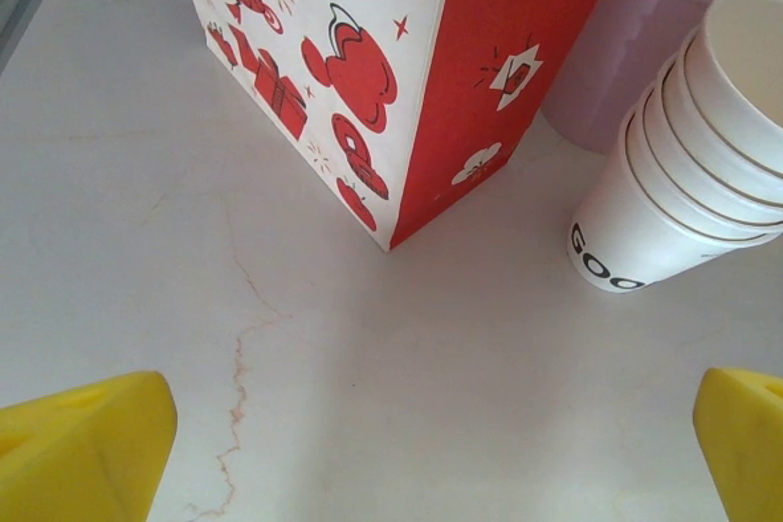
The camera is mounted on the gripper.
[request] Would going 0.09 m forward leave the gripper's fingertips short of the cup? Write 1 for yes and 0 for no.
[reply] 1
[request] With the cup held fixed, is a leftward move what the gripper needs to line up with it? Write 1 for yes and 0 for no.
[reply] 0
